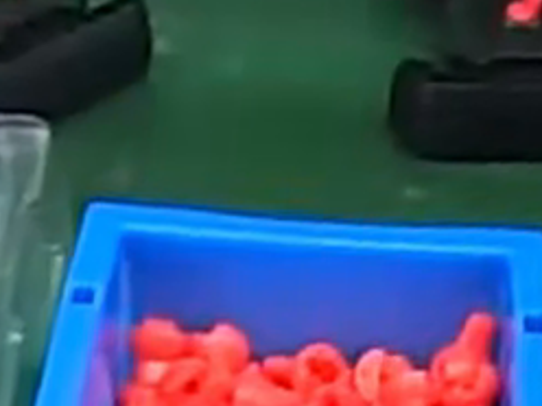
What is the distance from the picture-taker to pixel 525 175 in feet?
1.921

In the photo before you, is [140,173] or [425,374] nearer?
[425,374]

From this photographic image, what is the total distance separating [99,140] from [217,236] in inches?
6.64

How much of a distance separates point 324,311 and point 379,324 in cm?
1.5

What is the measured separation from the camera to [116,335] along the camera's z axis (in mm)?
433

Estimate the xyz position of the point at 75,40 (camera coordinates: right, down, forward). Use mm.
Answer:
(-69, -58, 593)

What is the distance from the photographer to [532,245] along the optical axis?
1.389 feet

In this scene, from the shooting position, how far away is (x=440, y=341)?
43.7 cm

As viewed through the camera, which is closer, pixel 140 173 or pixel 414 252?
pixel 414 252

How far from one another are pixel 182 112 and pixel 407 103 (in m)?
0.086

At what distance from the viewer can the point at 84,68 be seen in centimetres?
59.6

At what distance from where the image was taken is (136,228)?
42.9 centimetres

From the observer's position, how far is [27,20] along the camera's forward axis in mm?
590

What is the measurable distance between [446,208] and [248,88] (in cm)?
10.3

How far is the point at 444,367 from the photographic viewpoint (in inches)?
16.96

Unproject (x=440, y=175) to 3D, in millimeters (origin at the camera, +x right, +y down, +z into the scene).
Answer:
(60, -10, 583)

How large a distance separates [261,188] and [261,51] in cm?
9.3

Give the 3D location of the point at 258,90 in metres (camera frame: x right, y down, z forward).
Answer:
(-0.004, -0.043, 0.627)

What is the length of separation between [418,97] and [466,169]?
0.107ft

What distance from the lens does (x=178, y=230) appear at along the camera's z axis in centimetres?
43.3
